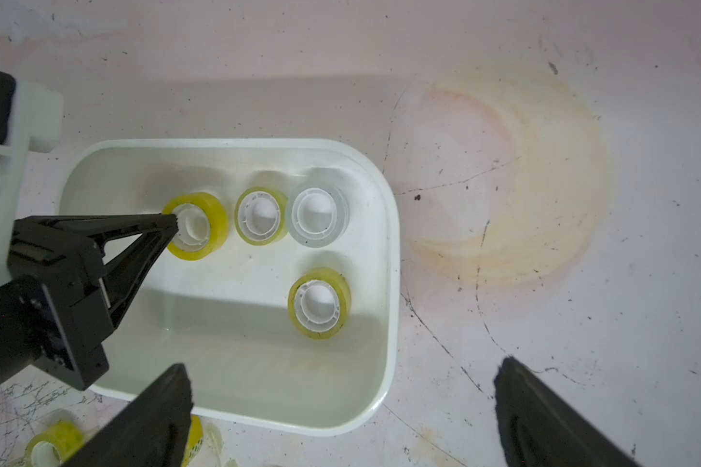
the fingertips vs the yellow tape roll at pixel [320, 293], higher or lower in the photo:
Lower.
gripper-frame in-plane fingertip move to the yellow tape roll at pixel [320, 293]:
0.7 in to the left, 3.6 in down.
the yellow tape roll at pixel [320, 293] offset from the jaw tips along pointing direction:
5.3 in.
